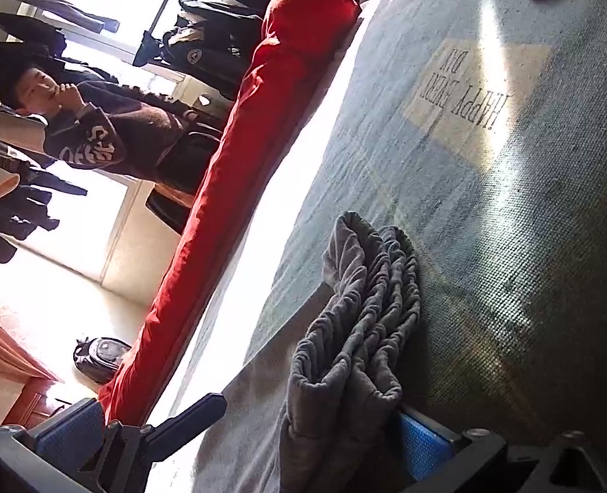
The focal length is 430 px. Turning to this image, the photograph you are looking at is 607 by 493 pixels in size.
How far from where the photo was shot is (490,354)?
5.53 inches

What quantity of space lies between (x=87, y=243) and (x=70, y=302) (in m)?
0.44

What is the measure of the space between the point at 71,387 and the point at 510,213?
212.0cm

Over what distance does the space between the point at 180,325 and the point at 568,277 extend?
1027 mm

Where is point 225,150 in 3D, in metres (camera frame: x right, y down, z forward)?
(-0.168, -0.214, 0.936)

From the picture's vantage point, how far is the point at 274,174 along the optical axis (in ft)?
2.71

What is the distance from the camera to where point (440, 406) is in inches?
5.86

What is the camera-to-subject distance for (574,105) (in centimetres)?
14.2

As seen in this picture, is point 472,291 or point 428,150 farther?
point 428,150

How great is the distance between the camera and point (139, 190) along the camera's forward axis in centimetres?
255.0

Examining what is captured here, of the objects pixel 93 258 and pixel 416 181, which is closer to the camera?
pixel 416 181

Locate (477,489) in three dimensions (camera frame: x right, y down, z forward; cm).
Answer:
(3.5, 4.4, 6.8)

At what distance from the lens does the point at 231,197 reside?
95.3cm

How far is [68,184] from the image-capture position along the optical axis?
2332 millimetres

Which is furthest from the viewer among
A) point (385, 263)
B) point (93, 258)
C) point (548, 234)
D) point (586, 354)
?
point (93, 258)

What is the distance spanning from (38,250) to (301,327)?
3.08 m

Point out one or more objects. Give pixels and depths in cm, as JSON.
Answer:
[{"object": "dark sweatshirt", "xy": [103, 136], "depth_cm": 129.6}]

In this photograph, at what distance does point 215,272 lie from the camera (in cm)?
99.8
